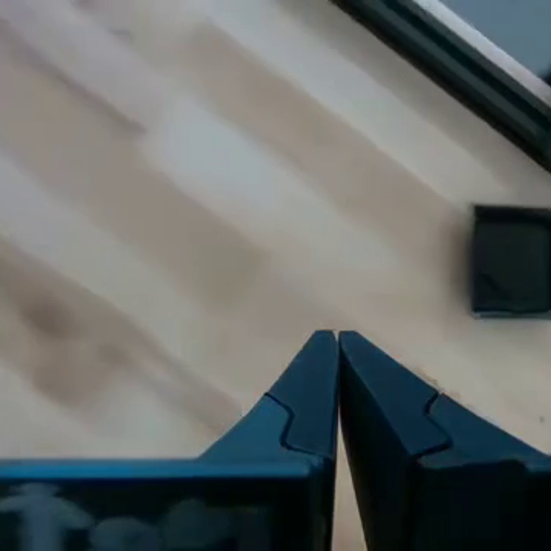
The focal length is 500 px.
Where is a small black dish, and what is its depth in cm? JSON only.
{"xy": [525, 238], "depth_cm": 28.3}
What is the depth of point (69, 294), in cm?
26.5
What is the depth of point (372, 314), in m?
0.277
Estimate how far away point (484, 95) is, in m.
0.279
